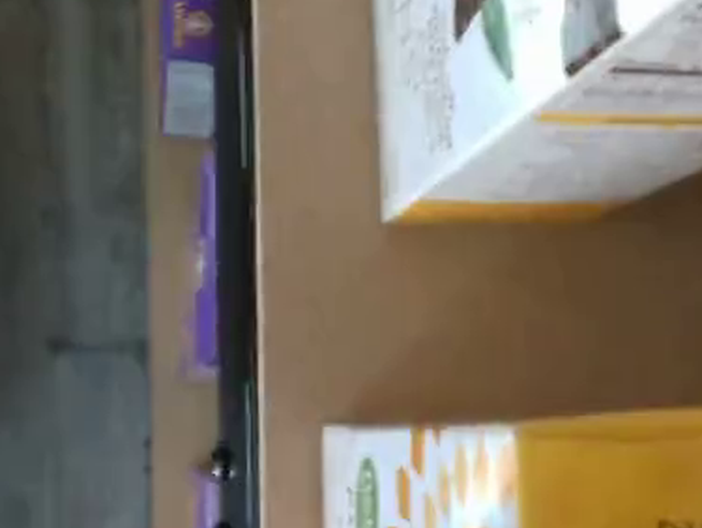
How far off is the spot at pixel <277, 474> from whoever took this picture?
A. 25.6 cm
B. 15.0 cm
A
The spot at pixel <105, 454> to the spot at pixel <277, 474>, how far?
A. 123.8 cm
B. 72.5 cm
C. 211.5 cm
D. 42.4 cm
B
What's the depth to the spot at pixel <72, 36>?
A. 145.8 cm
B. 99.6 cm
B
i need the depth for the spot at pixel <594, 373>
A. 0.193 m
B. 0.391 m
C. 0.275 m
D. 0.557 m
C
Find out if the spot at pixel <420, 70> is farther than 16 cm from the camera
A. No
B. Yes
B
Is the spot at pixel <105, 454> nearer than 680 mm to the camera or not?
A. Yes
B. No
B
